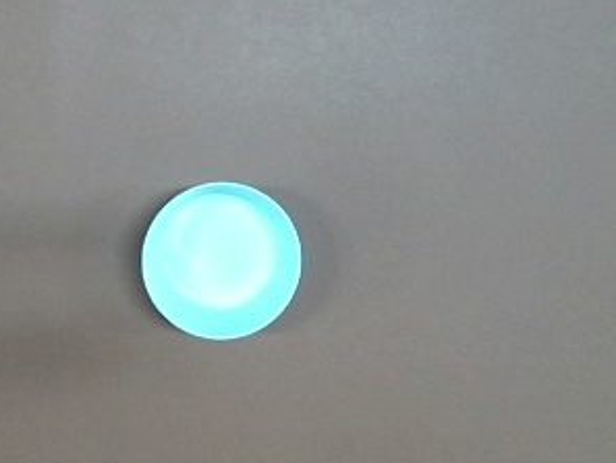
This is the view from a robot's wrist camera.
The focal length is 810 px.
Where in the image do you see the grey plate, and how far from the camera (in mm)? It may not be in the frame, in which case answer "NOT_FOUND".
NOT_FOUND
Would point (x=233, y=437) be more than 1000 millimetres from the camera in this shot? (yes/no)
no
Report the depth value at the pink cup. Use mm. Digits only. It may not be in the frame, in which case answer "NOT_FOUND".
NOT_FOUND
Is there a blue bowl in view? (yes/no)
yes
